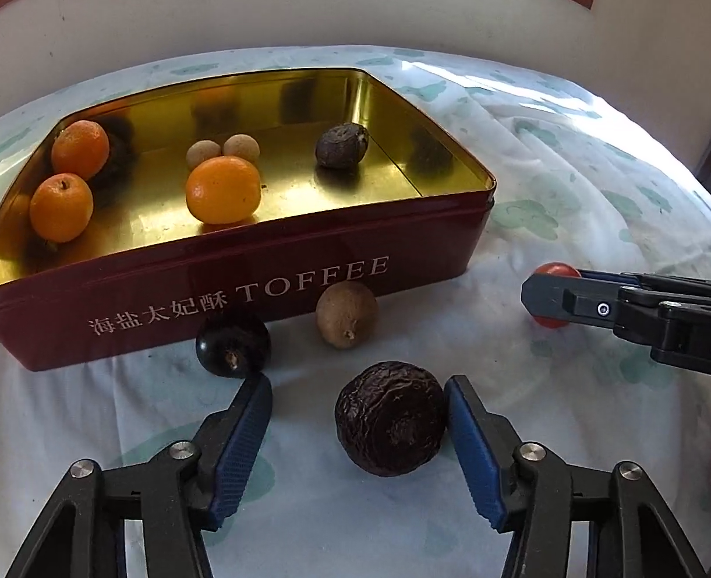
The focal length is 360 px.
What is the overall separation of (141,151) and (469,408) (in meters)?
0.271

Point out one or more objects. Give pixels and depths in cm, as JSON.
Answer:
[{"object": "brown oval fruit", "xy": [347, 313], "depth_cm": 12.8}, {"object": "open maroon toffee tin", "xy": [239, 236], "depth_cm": 10.7}, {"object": "wrinkled dark fruit", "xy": [391, 420], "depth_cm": 9.8}, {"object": "dark round fruit", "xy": [233, 344], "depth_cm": 11.6}]

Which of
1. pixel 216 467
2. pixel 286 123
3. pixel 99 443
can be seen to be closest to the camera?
pixel 216 467

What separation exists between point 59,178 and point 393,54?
0.508 meters

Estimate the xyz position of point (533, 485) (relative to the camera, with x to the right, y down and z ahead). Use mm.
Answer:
(39, 44, 64)

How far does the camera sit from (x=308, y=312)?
0.488ft

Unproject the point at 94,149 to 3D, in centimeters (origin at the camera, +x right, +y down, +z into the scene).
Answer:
(-16.0, -8.5, 16.5)

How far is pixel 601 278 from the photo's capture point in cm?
14.6

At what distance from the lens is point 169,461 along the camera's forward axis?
68 mm

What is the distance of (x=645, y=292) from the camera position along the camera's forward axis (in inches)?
3.84

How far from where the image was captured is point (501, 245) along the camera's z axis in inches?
7.49

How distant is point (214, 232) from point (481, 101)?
0.379 m

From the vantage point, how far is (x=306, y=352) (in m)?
0.138

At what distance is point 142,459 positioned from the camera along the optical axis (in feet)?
0.329

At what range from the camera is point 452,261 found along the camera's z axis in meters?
0.162

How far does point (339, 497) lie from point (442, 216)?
0.109 m

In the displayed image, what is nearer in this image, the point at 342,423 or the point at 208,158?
the point at 342,423
